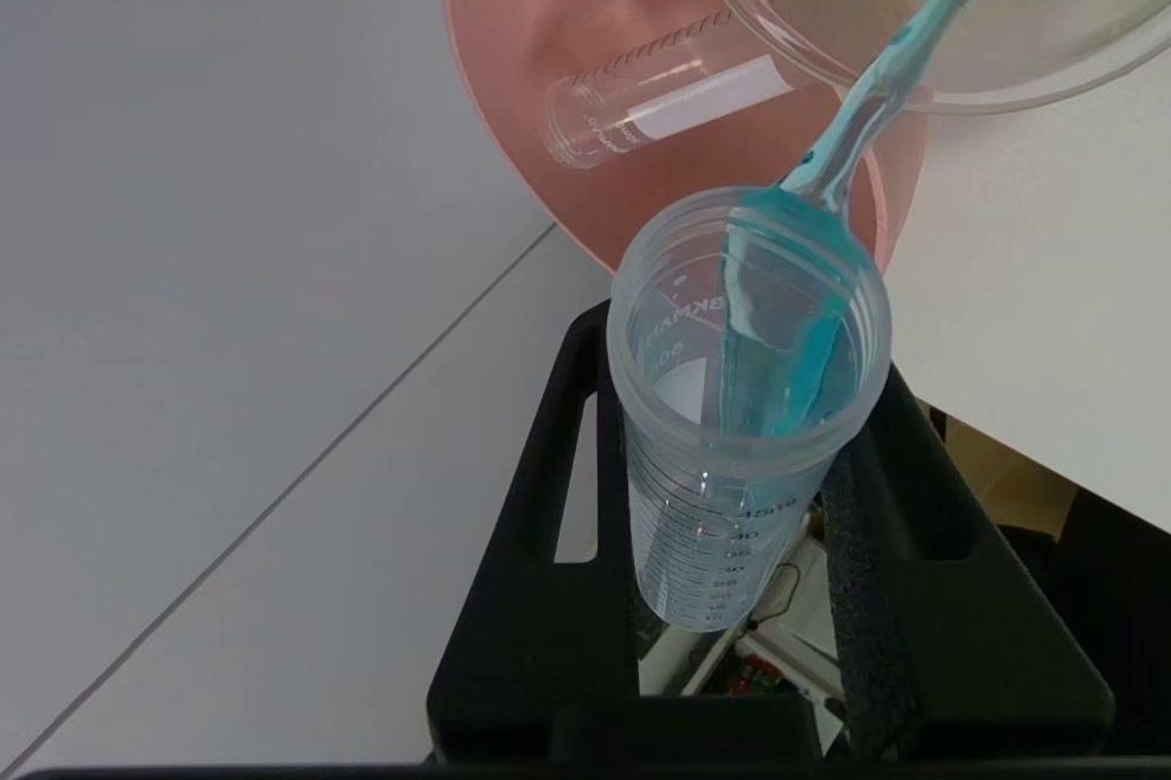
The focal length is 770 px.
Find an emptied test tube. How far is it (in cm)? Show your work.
Location: (705, 71)
Edge pixels: (652, 41), (686, 130)
Size in pixels = √((686 − 652)² + (130 − 41)²) = 95 px
Physical size ≈ 2.7 cm
Distance from the camera = focal length × physical size ÷ size in pixels = 770 × 2.7 ÷ 95 = 21.9 cm
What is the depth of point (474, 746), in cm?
6.7
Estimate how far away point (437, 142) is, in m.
0.332
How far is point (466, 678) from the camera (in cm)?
6.7
